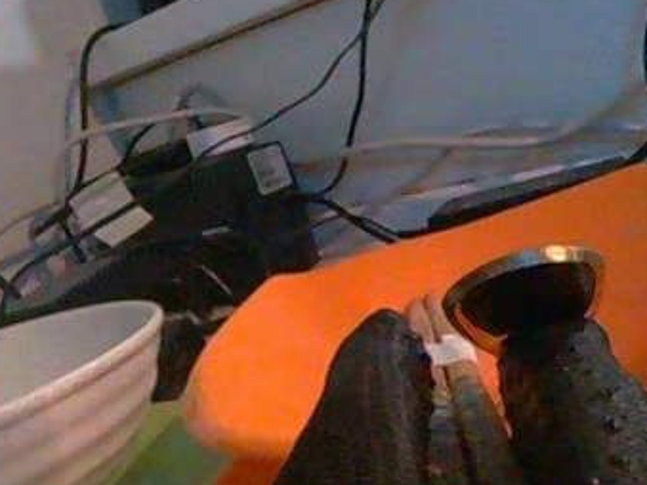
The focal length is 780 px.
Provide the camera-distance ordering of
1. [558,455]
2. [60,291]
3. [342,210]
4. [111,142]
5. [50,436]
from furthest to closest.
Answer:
[111,142]
[342,210]
[60,291]
[50,436]
[558,455]

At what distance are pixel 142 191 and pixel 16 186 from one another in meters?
0.158

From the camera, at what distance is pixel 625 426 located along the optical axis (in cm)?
6.5

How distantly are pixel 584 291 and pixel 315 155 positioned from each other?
0.580 m

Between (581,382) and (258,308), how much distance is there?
0.214 meters

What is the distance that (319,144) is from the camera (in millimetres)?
653

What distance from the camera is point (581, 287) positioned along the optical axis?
0.084 meters

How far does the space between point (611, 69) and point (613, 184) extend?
0.231 metres

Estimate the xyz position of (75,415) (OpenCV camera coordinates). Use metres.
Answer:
(-0.077, 0.054, 0.244)

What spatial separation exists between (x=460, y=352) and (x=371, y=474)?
0.039 metres

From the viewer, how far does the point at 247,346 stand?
25.6cm

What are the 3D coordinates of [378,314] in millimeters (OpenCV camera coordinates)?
(7, 9, 94)

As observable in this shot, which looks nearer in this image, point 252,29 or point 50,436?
point 50,436

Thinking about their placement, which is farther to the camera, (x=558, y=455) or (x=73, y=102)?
(x=73, y=102)

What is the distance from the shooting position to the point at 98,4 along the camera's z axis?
82.0 cm

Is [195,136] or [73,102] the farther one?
[73,102]

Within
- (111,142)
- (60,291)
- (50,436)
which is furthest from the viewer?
(111,142)

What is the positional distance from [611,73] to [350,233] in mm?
243

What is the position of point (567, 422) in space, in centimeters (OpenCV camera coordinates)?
(2.3, 1.7, 6.9)

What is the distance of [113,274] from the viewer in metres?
0.450

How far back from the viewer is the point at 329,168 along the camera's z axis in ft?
2.136

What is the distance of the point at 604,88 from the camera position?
495mm

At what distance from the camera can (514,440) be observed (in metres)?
0.078
